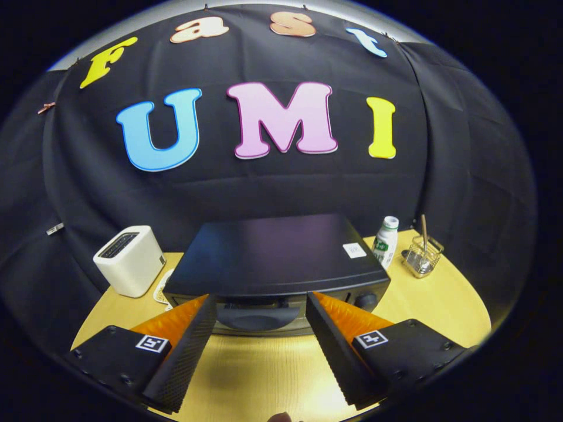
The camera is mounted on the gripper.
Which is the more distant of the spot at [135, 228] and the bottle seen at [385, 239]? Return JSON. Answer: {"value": "spot at [135, 228]"}
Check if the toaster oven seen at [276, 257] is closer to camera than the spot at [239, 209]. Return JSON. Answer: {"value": true}
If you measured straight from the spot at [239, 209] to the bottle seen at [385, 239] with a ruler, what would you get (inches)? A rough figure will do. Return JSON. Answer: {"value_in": 21}
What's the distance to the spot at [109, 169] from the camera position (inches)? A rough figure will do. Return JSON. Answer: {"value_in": 21}
